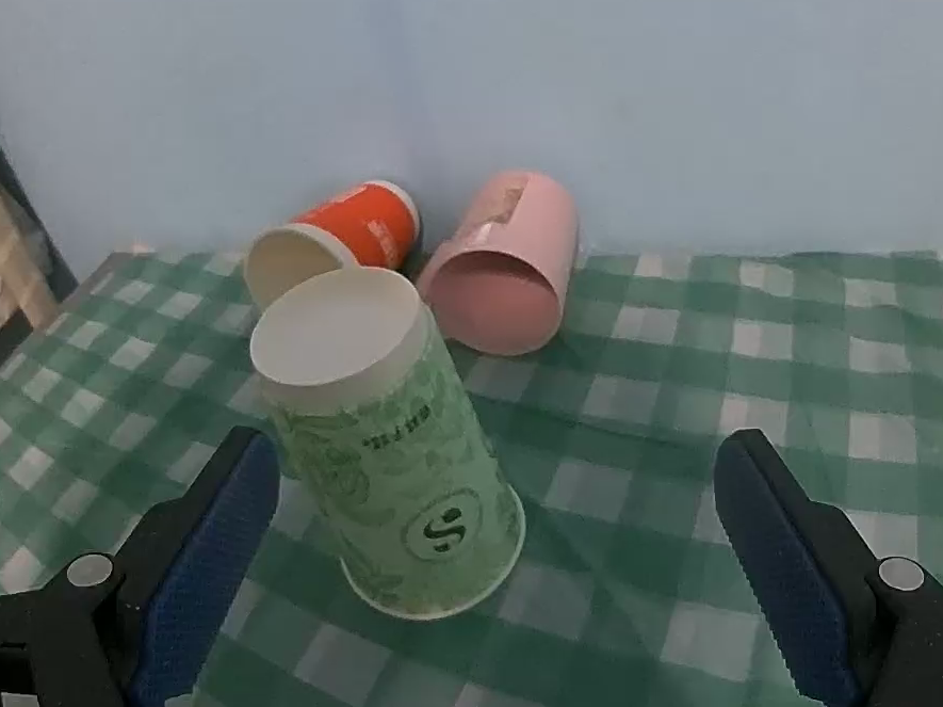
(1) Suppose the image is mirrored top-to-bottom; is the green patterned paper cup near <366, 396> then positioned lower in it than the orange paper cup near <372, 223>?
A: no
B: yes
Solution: A
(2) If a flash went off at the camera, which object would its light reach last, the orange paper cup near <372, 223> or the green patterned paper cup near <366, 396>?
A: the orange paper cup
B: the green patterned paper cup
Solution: A
